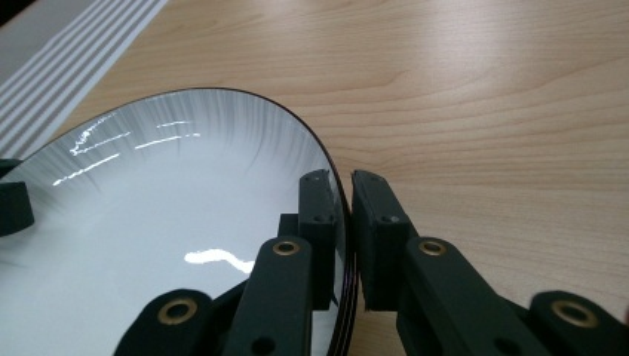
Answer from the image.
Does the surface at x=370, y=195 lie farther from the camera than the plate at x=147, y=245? no
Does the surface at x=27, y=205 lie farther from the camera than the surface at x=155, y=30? no
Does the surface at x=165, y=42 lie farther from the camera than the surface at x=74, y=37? no
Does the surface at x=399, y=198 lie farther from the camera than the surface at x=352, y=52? no
